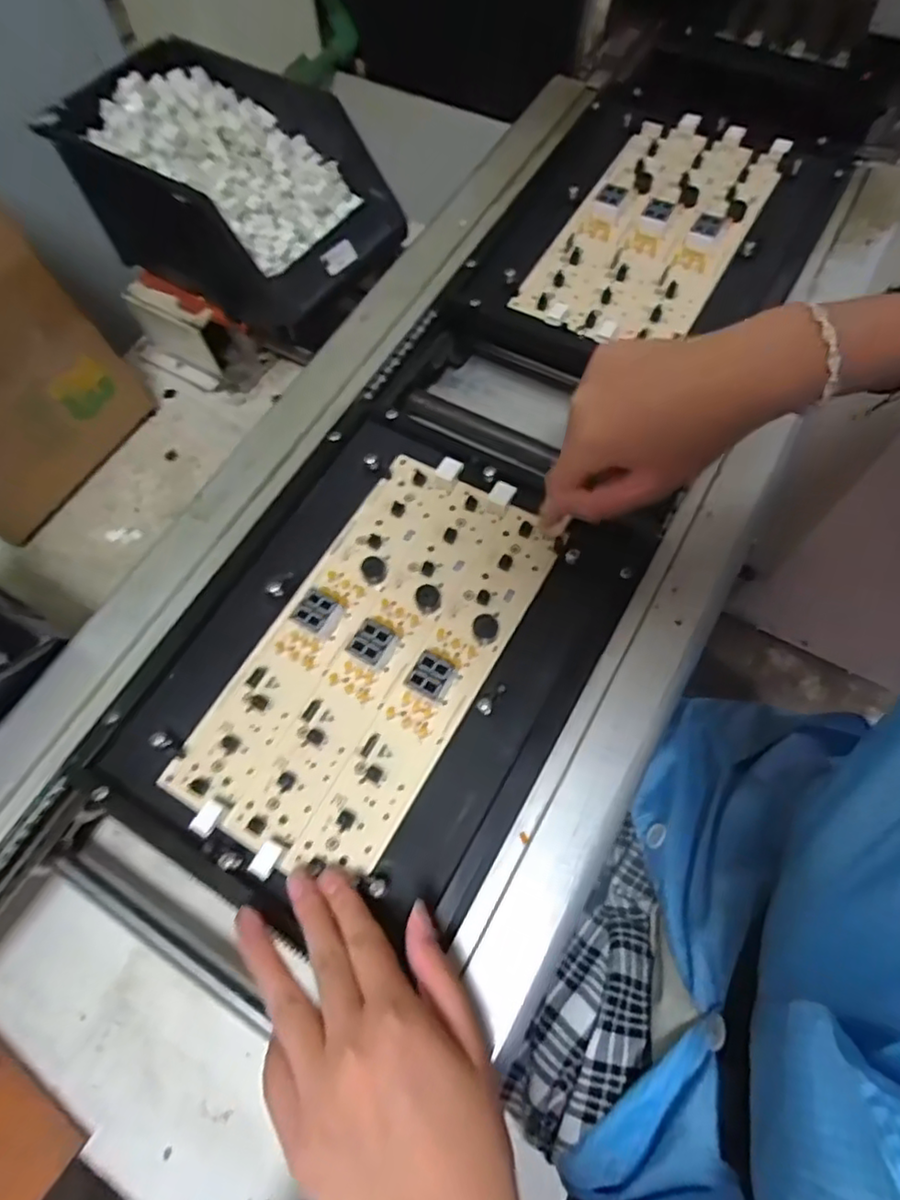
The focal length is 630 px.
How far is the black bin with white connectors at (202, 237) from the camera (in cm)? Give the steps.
Edges: (136, 51), (312, 315)
Actual size ≈ 26.7 cm
Size in the image = √((312 − 136)² + (315 − 51)²) = 317 px
Distance = focal length × actual size ÷ size in the image = 630 × 26.7 ÷ 317 = 53.1 cm
